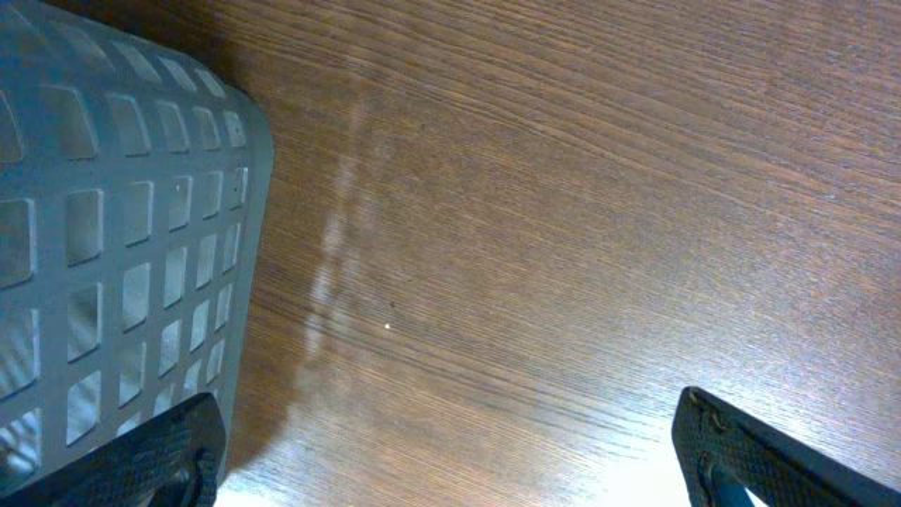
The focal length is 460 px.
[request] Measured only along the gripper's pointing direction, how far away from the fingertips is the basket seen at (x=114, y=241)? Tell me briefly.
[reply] 7.2 cm more.
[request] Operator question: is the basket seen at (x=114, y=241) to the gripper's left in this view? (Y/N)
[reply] Y
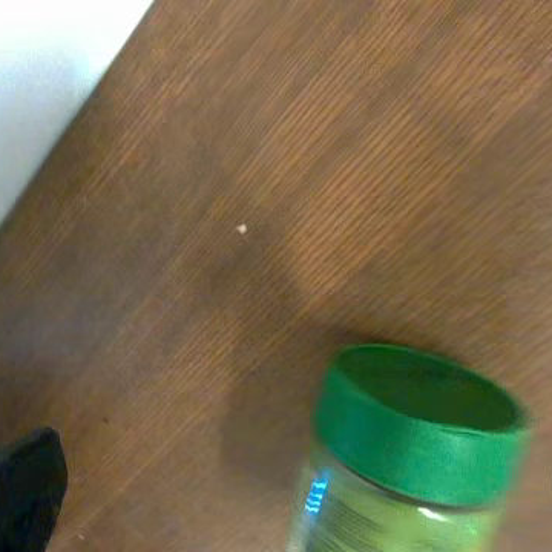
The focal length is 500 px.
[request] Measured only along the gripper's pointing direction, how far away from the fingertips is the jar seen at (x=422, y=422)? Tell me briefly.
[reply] 4.9 cm more.
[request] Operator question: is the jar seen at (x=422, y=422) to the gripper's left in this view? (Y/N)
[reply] N
